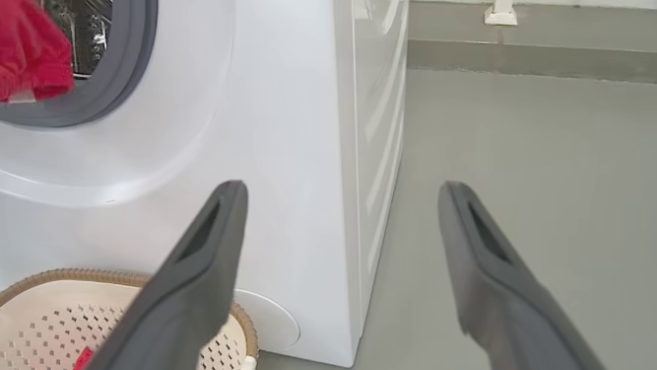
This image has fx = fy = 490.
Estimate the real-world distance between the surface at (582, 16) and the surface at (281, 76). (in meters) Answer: Approximately 1.13 meters.
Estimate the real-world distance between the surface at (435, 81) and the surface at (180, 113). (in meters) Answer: Approximately 0.83 meters.
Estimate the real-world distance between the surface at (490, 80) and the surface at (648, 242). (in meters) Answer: Approximately 0.52 meters.
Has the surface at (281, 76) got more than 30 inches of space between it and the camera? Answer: no
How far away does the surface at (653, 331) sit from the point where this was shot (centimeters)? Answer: 60 centimeters, roughly.
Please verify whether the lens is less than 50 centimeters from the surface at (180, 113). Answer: yes
